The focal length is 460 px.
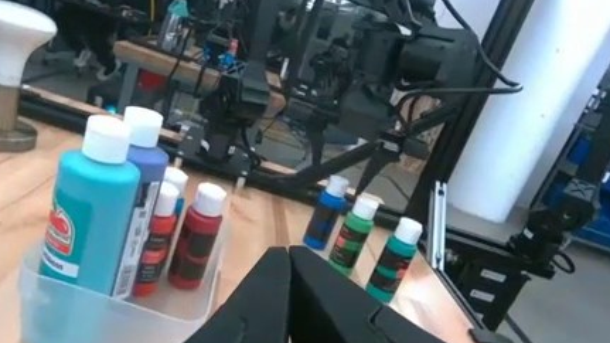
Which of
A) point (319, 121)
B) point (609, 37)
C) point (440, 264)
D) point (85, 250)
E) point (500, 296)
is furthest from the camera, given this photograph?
point (609, 37)

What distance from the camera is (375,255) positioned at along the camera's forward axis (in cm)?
68.1

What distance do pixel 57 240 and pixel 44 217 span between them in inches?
8.29

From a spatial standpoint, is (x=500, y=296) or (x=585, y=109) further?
(x=585, y=109)

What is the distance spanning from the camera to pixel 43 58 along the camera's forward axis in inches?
138.08

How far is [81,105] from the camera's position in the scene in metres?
0.809

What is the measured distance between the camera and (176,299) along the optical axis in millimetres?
401

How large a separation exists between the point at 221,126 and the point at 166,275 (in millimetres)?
355

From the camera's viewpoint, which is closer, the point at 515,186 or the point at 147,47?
the point at 147,47

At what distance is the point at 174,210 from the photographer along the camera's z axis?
0.404m

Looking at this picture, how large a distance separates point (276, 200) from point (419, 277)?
0.244m

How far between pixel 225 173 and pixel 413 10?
0.368m

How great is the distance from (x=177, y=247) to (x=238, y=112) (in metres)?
0.344

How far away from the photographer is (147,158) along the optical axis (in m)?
0.316

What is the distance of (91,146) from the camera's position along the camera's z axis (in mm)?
263

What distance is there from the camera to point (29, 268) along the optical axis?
28.1 cm

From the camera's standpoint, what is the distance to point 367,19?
1.938 ft

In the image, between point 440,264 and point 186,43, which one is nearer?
point 440,264

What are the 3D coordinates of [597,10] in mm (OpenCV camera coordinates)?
(2035, -1122, 3472)

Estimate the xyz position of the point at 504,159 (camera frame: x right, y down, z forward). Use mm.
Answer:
(1507, -88, 3682)

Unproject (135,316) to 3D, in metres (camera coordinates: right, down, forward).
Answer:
(-0.109, 0.093, 0.281)

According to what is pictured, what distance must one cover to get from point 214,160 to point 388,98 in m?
0.317

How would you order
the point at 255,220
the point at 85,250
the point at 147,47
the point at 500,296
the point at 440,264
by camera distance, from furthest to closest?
the point at 147,47
the point at 500,296
the point at 440,264
the point at 255,220
the point at 85,250
